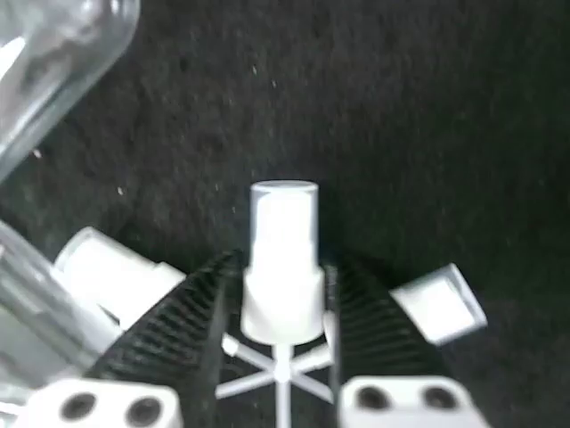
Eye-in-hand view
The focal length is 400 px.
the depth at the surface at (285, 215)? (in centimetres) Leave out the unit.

11.3

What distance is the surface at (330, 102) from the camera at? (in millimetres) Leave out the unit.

120

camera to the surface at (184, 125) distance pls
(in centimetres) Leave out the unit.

12.5

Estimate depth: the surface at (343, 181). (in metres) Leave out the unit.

0.128

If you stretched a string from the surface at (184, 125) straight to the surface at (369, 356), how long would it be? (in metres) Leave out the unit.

0.085

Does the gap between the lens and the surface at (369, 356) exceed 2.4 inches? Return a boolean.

true

